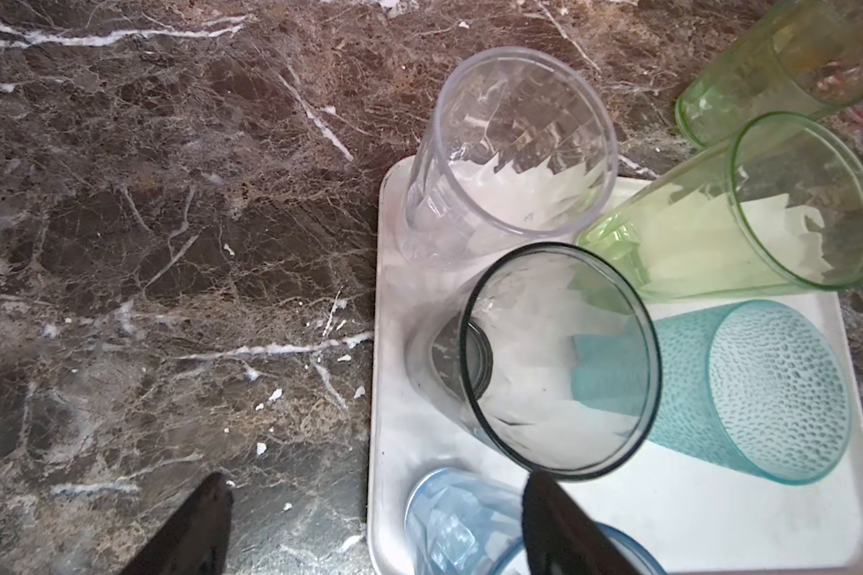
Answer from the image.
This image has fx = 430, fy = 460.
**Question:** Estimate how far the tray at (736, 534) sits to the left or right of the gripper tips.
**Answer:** 25.8 centimeters to the right

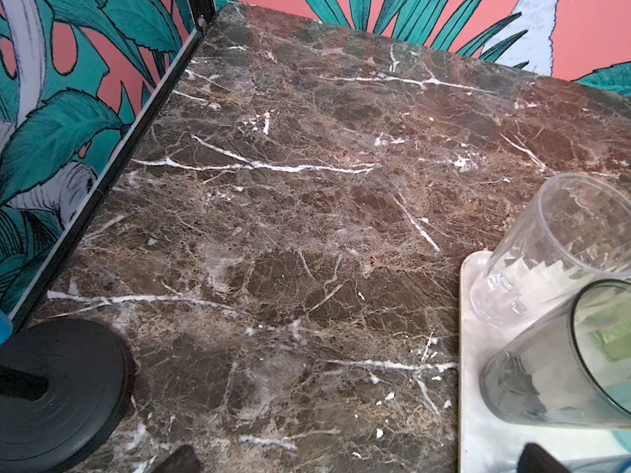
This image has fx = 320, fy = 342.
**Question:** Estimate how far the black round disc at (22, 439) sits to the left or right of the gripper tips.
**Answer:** 24.2 centimeters to the left

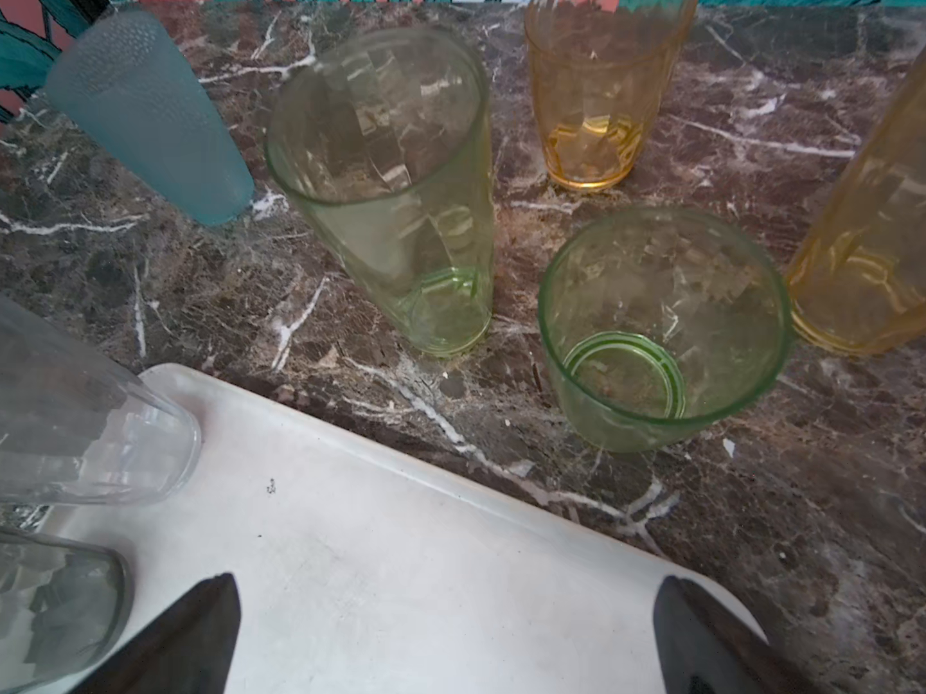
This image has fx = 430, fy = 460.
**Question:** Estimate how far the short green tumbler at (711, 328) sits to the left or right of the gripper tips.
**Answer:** 11.8 centimeters to the right

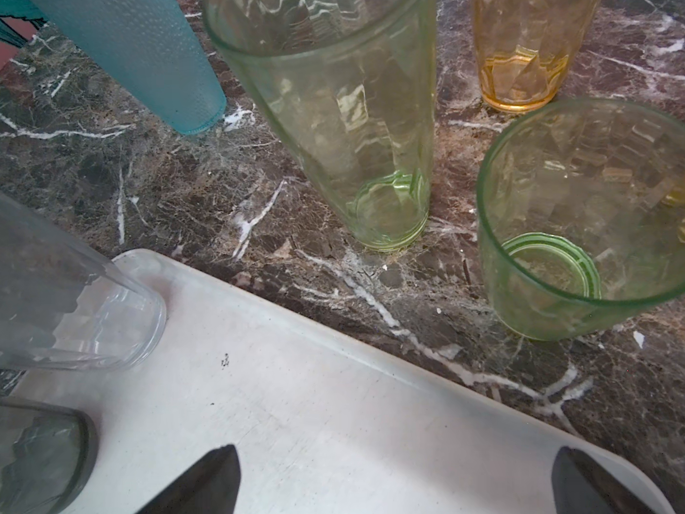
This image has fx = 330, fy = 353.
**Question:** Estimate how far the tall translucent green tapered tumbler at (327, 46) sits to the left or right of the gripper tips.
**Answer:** 2.1 centimeters to the left

